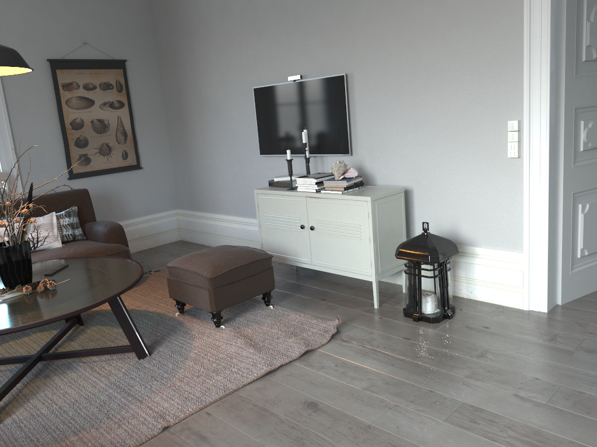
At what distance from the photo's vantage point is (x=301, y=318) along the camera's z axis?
3.35 meters

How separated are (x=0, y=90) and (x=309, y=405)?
157 inches

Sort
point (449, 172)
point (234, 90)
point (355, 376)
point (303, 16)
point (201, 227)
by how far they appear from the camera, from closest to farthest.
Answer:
1. point (355, 376)
2. point (449, 172)
3. point (303, 16)
4. point (234, 90)
5. point (201, 227)

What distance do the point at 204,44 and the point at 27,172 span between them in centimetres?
205

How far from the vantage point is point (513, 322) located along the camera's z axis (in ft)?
10.0

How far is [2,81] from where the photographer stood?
4.59 metres

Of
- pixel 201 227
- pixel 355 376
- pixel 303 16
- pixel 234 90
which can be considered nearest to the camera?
pixel 355 376

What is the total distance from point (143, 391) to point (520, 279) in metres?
2.28

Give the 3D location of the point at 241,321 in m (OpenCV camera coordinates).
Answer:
(-0.37, 0.67, 3.39)

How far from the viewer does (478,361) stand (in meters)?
2.64

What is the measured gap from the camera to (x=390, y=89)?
3.62 metres

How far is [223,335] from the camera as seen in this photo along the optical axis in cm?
317

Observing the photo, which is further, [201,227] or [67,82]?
[201,227]

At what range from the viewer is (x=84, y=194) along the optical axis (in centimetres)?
459

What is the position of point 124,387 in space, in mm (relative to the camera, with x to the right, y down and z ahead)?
(-898, 867, 2667)

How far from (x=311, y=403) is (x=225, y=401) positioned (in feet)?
1.35

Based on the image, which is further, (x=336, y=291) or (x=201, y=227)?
(x=201, y=227)

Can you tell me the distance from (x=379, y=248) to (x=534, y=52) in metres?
1.46

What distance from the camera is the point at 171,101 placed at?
18.3 ft

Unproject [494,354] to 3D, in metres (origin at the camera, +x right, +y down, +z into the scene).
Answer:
(1.02, 0.70, 2.69)

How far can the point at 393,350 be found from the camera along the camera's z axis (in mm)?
2832

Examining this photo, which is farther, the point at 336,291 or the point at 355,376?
the point at 336,291

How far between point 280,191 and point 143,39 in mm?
2795
